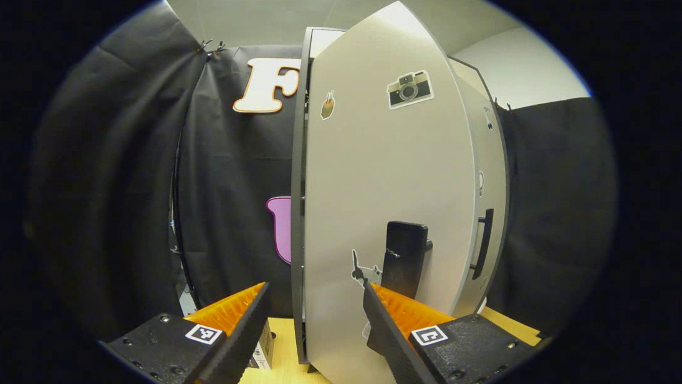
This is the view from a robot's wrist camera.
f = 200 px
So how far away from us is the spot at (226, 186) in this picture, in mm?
613
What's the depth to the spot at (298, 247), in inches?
12.2
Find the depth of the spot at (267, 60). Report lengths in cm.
61.4
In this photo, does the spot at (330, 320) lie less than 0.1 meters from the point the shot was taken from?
No.
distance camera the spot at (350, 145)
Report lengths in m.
0.235
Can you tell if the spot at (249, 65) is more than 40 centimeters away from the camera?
Yes.
